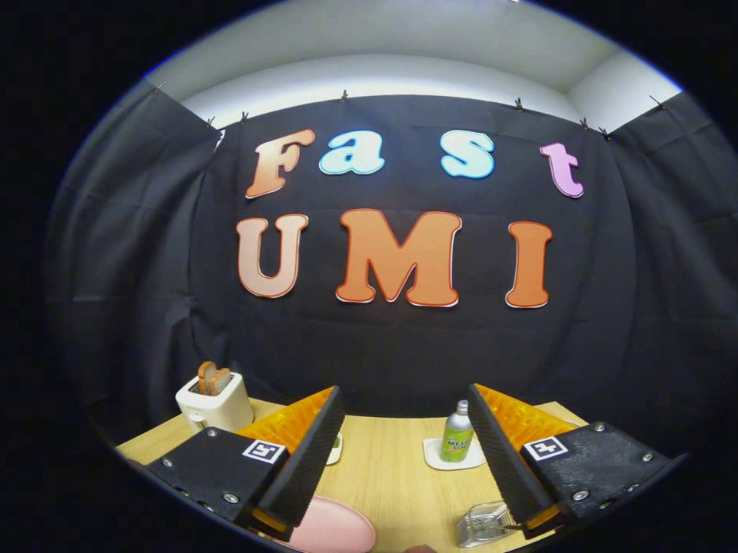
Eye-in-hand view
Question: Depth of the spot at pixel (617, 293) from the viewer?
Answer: 56.6cm

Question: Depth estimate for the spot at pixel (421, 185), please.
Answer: 71.2cm

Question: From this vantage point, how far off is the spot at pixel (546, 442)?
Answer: 5.3cm

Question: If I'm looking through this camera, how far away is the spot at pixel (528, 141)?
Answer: 64.5cm

